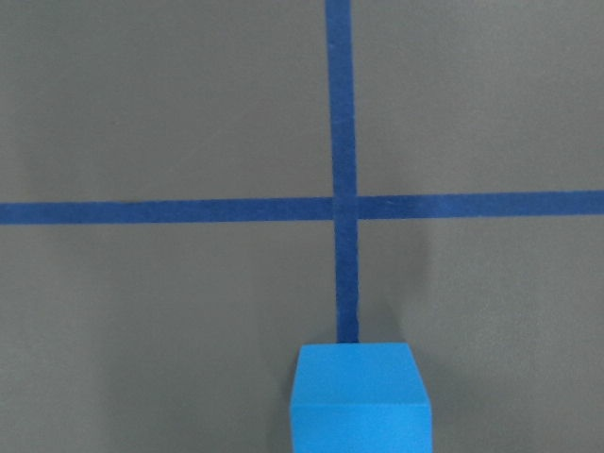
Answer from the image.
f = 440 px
i need the depth for pixel (490, 270)
In centimeters, please. Just the number.
18.6
Does pixel (232, 423) lie farther from the camera than pixel (448, 47)? True or false?
True
Range to pixel (425, 63)? In centimeters, please. Just the number.
17.4
Estimate how far pixel (436, 245) lies from pixel (232, 423) in the physical scene. In centimeters, please. Just the number.
12.7
Give me the depth of pixel (258, 172). In centimeters, please. Just the number.
18.7
What's the z-distance of pixel (551, 408) from the camera? In centimeters, please. Just the number.
19.4
distance from camera to pixel (436, 245)? In centimeters, please. Just the number.
18.6
